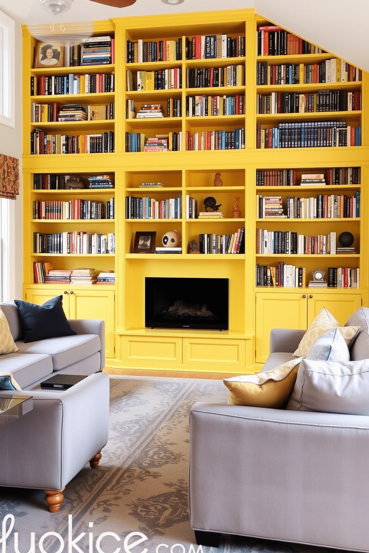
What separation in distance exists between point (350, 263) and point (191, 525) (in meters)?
4.05

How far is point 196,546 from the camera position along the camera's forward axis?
230 cm

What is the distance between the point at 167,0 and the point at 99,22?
36.6 inches

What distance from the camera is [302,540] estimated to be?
7.07 feet

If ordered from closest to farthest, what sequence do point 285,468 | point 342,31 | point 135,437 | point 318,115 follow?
point 285,468, point 135,437, point 342,31, point 318,115

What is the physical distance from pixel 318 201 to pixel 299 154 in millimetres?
498

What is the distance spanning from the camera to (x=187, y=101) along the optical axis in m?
5.75

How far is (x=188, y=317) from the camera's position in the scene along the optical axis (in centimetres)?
594

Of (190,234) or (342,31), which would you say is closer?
(342,31)

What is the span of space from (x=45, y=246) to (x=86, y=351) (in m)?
1.84

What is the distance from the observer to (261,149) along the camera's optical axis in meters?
5.54

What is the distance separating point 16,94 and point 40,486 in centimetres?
451

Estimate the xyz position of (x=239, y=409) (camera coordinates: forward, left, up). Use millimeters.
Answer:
(2244, -222, -540)

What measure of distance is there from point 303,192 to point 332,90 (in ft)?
3.39

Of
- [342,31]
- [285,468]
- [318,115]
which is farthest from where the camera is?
[318,115]

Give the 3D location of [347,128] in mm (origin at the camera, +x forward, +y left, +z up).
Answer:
(5432, -1598, 1455)

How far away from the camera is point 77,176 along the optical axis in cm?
609

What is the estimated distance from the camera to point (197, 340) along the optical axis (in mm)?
5676

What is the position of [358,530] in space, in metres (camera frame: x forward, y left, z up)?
(2.10, -0.66, -0.96)

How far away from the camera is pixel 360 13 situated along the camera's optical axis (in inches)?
166

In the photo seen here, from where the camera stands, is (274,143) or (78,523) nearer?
(78,523)

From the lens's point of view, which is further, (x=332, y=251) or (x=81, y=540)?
(x=332, y=251)

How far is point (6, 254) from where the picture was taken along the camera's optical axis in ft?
19.0
